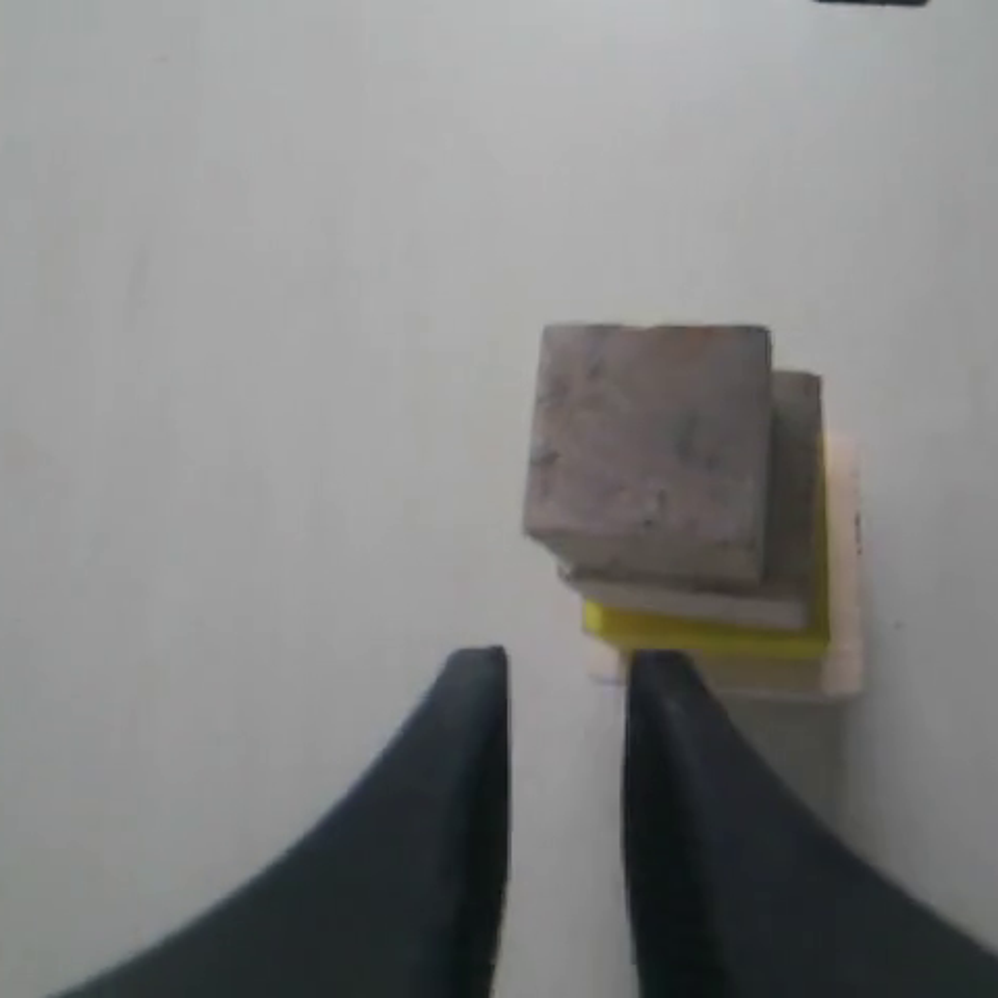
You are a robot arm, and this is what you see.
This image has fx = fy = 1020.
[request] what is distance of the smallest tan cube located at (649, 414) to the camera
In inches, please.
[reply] approx. 6.5 in
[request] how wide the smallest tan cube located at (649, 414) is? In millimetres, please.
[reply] approx. 38 mm
